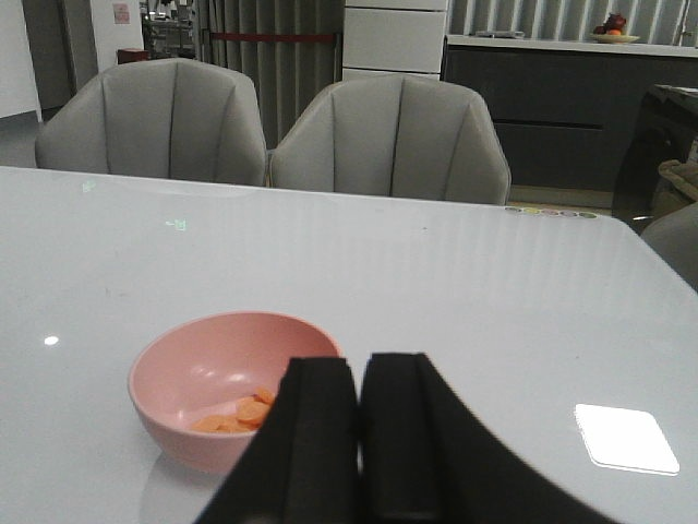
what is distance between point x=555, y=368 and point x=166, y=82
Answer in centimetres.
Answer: About 105.3 cm.
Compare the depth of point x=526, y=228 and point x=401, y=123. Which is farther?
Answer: Point x=401, y=123.
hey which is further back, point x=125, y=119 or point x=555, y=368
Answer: Point x=125, y=119.
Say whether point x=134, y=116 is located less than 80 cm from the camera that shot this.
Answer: Nope.
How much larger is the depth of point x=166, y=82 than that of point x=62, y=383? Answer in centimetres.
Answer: About 79.0 cm.
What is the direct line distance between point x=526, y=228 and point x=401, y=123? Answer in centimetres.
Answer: About 47.0 cm.
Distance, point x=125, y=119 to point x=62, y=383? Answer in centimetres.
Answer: About 90.5 cm.
